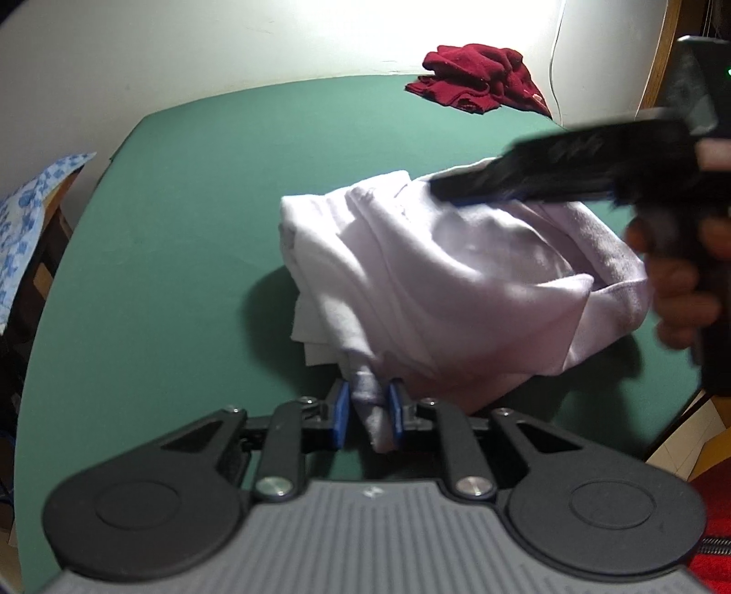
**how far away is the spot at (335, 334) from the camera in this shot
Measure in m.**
Approximately 0.157m.

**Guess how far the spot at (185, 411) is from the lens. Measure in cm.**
Approximately 16.5cm.

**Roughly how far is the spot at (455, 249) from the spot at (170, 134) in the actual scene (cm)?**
Approximately 49.8cm.

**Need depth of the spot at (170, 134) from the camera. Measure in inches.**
Approximately 16.4in.

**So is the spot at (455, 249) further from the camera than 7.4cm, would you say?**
Yep.

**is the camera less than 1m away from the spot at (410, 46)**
Yep.

